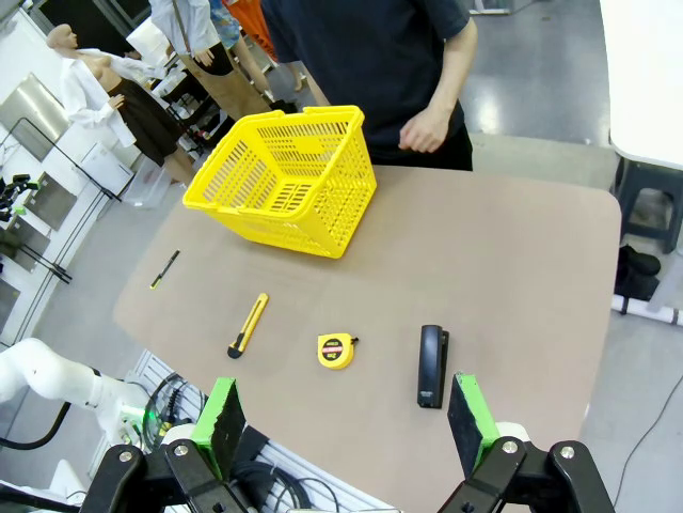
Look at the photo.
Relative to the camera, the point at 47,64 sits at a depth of 250.0 cm.
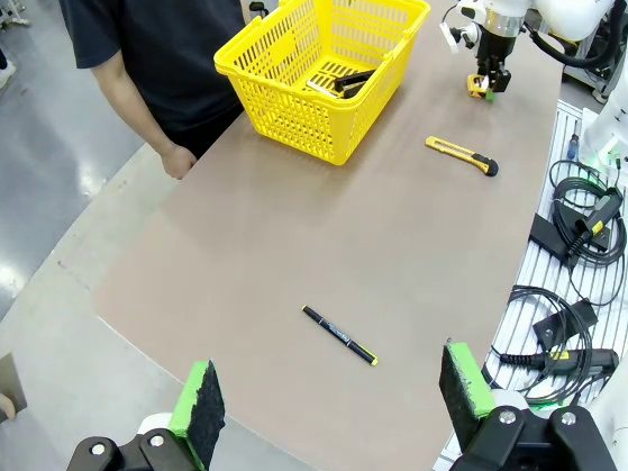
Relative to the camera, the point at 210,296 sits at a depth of 60.8 cm.
